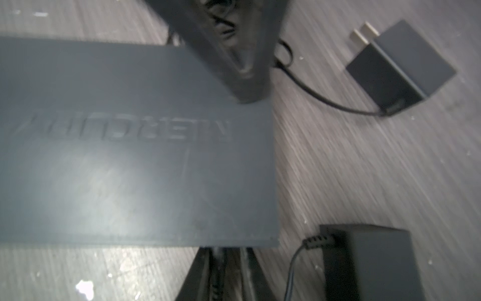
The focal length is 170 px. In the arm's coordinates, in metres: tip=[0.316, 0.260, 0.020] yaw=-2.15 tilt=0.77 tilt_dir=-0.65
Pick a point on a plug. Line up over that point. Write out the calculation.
Plug: at (398, 68)
Where the gripper would land: (227, 246)
Offset right in the image ~ 0.107 m
Offset up in the image ~ 0.099 m
Image right, in the arm's axes = (cos(yaw), sin(yaw)) = (cos(-2.15), sin(-2.15)) = (-0.547, -0.837)
Image up, in the arm's axes = (-sin(yaw), cos(yaw)) = (0.837, -0.547)
Move = offset right * image right + offset up * image up = 0.107 * (-0.547, -0.837) + 0.099 * (0.837, -0.547) = (0.024, -0.144) m
Target = tip + move = (0.316, 0.260) + (0.024, -0.144) = (0.340, 0.116) m
Length of the move = sqrt(0.024**2 + (-0.144)**2) = 0.146 m
Lined up already (within 0.02 m)? 0.146 >= 0.02, so no
